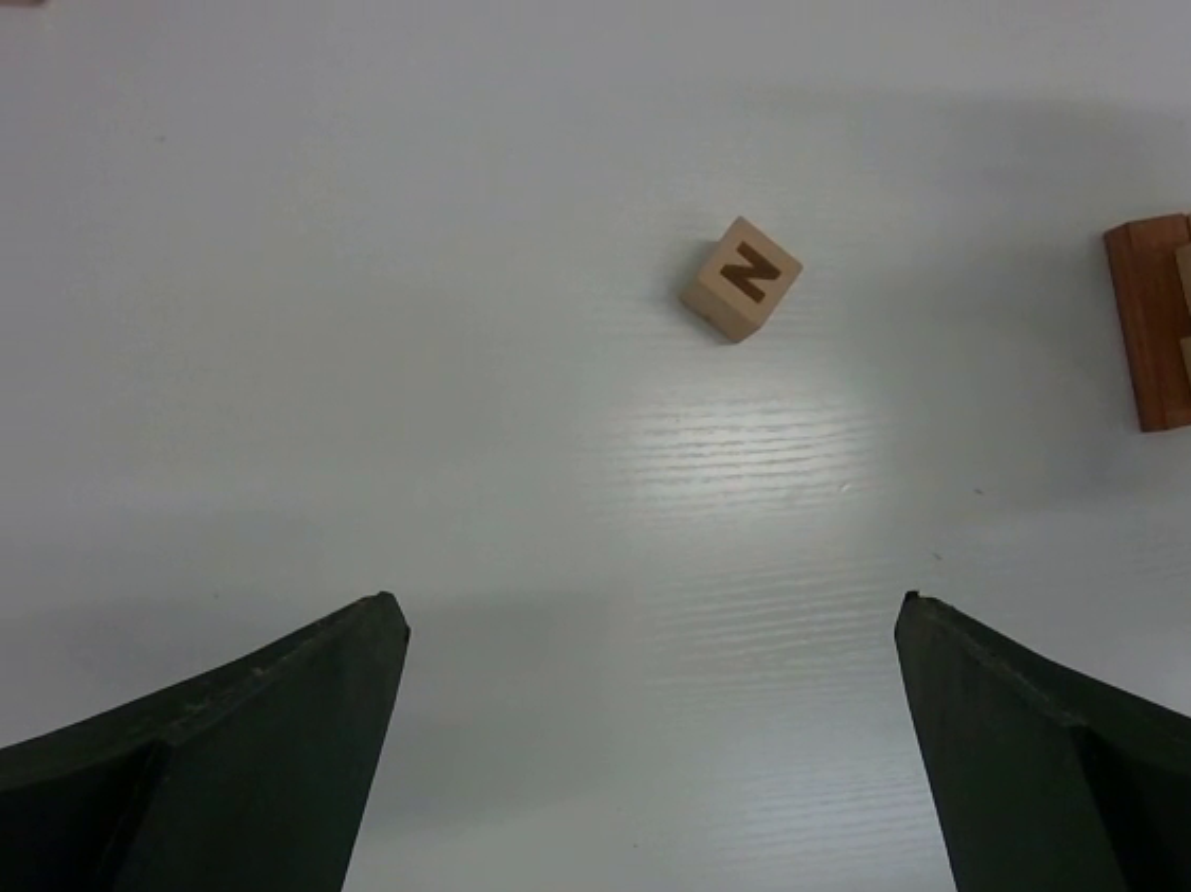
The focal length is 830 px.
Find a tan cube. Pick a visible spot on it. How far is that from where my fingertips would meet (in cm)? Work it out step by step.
Where the fingertips would meet: pixel (646, 613), depth ≈ 14.9 cm
Tan cube: pixel (749, 274), depth ≈ 29.7 cm
Ahead = object depth - fingertip depth = 29.7 - 14.9 = 14.8 cm
Right of the fingertips ≈ 3.0 cm
Down from the fingertips ≈ -10.3 cm
Total distance = √(ahead² + right² + down²) = √(14.8² + 3.0² + (-10.3)²) = 18.3 cm
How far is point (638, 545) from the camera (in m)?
0.32
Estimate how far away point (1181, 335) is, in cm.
35.1
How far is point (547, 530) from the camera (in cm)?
31.2
